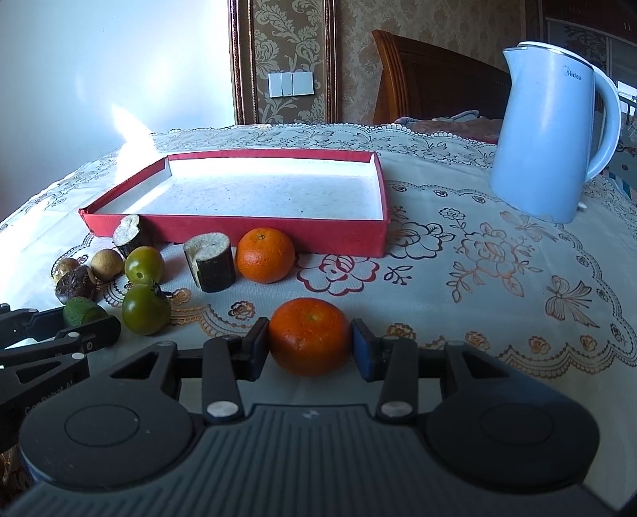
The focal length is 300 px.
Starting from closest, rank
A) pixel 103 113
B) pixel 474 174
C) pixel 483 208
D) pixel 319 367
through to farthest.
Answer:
pixel 319 367 < pixel 483 208 < pixel 474 174 < pixel 103 113

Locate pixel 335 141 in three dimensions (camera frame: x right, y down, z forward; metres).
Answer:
(0.050, -0.216, 0.549)

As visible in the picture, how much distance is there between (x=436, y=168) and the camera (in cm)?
41.7

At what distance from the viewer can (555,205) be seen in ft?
0.927

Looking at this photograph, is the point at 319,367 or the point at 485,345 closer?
the point at 319,367

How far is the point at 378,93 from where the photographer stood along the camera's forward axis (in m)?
1.166

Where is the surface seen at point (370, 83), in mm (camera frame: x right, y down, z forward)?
(267, -743, 1134)

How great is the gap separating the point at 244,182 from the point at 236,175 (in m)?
0.032

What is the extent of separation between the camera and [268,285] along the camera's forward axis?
0.708ft

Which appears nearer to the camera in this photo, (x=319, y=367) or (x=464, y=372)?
(x=464, y=372)

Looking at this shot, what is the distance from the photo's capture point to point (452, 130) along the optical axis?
1053mm

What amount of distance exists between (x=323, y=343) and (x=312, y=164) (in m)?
0.304

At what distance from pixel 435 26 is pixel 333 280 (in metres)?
1.656

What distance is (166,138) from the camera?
2.192 feet

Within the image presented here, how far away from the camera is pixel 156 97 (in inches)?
31.00

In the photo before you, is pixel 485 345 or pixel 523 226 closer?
pixel 485 345

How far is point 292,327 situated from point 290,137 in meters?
0.525

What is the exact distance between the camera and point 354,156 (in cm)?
36.9

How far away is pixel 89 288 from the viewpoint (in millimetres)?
189

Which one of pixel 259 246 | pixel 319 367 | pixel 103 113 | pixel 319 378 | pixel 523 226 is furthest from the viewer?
pixel 103 113

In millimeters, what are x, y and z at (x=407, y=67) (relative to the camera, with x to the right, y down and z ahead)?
(430, -813, 1068)

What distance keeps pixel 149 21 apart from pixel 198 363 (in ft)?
3.493

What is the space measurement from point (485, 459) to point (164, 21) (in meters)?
1.118
